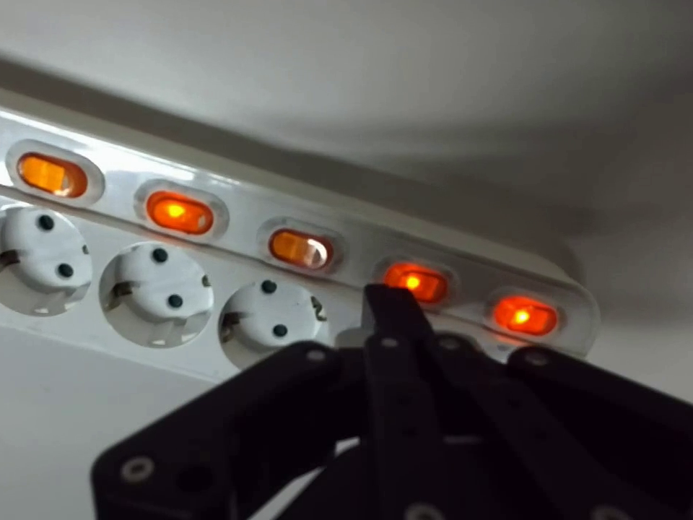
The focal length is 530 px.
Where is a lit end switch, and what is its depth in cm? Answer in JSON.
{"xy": [525, 315], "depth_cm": 18.8}
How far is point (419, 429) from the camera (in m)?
0.090
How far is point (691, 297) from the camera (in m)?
0.222
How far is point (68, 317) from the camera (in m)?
0.185
